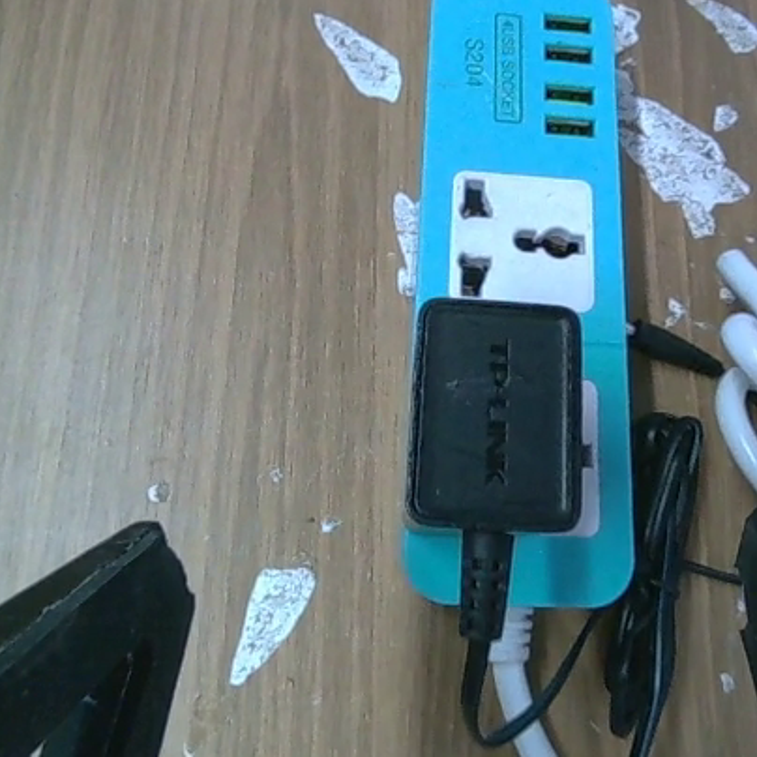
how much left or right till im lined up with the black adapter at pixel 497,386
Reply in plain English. Best guess: 0.5 centimeters to the right.
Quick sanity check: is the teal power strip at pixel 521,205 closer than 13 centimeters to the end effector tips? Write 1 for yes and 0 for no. 1
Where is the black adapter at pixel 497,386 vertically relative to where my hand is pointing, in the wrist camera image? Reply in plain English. Target offset 1.2 centimeters up.
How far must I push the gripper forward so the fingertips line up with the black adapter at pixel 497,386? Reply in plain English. About 2.4 centimeters along the axis.
